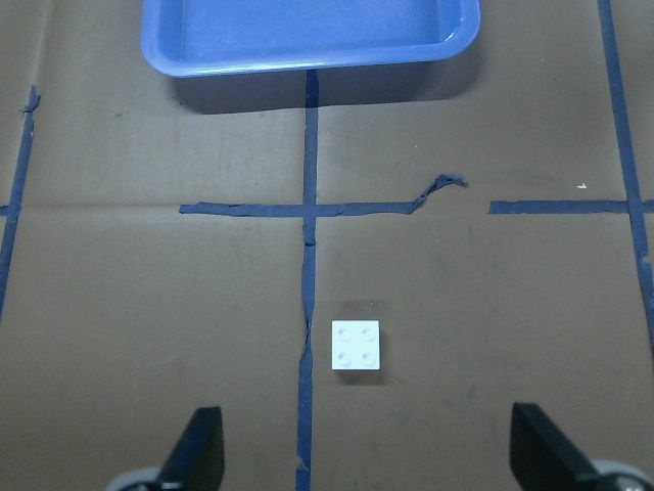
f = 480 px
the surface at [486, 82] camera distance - 37.5 cm
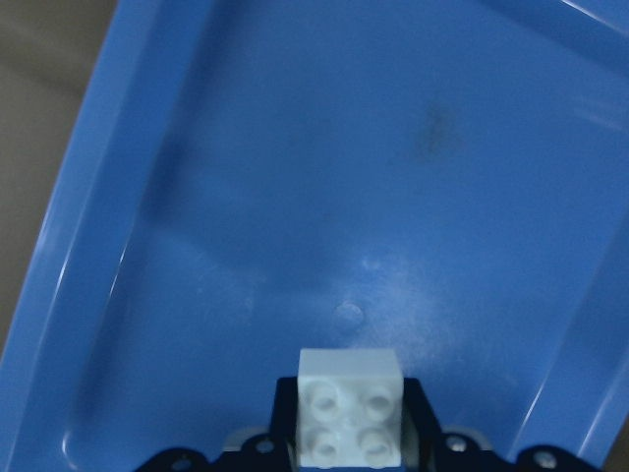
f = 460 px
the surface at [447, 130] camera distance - 21.0 cm
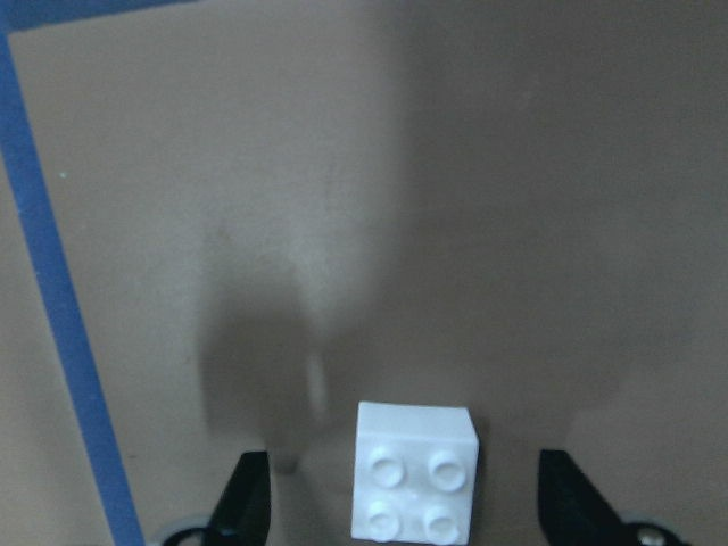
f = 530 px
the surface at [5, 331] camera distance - 15.4 cm
